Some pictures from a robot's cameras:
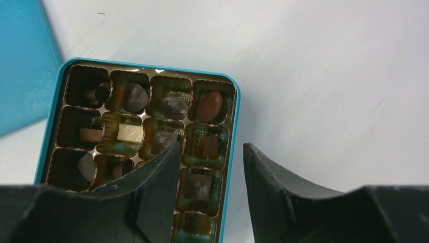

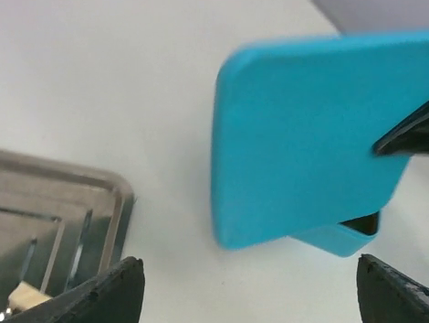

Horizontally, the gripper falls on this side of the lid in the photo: left
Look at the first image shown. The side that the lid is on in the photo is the left.
